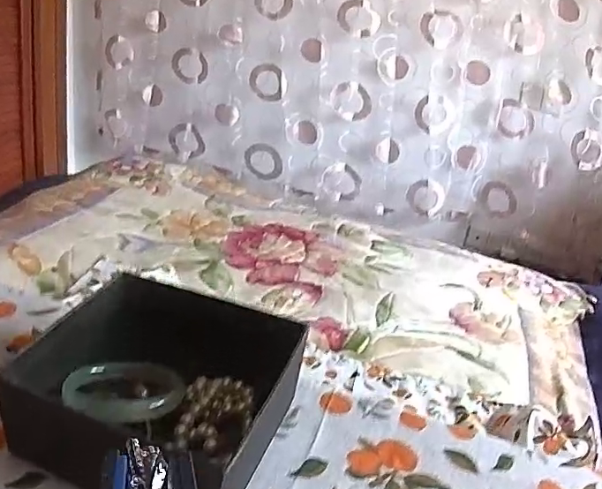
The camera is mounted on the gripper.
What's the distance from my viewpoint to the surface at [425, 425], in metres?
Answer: 0.332 metres
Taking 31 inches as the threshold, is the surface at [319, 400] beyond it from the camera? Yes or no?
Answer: no
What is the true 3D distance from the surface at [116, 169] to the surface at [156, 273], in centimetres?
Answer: 58.5 centimetres
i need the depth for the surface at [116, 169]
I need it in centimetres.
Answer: 141.7 centimetres
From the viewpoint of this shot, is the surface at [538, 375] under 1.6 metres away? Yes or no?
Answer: yes
